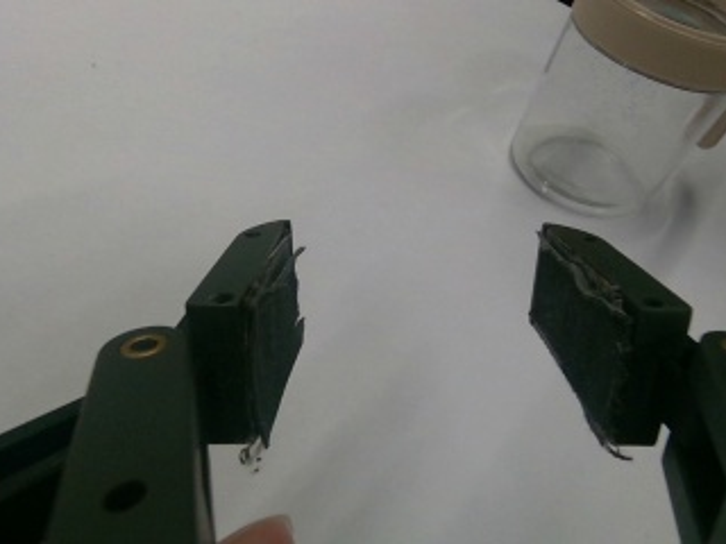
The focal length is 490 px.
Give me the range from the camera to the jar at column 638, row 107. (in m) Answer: 0.201 m.
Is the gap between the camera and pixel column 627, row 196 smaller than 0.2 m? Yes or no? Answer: No.
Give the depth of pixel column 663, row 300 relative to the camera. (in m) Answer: 0.075 m.
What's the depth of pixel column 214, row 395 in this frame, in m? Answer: 0.081 m.
